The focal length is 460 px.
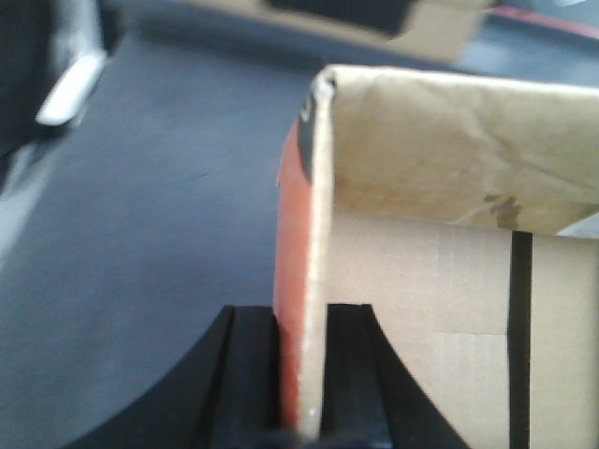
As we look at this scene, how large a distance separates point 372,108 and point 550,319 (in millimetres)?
162

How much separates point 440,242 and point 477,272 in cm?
2.2

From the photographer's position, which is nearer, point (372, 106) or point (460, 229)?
point (372, 106)

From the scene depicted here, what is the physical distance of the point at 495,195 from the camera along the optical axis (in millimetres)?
182

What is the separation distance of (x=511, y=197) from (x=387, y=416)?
0.452ft

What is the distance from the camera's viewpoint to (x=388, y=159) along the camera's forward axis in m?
0.155

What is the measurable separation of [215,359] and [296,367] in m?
0.016

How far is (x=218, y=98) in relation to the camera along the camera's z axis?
2.420 ft

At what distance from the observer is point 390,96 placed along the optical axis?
0.123 meters

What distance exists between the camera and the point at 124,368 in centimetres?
44.3

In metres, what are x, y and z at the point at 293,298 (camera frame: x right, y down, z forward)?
(0.001, 0.019, 0.094)

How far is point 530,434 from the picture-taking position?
21.4cm

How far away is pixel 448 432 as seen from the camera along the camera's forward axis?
0.227 ft

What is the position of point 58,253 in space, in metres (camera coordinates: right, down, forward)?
(-0.252, 0.054, 0.510)

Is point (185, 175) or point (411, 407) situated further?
point (185, 175)

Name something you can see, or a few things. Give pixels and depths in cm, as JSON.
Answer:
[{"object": "large box", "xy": [440, 158], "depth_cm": 15.3}]

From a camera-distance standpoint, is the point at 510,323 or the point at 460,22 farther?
the point at 460,22

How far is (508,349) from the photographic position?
215 millimetres
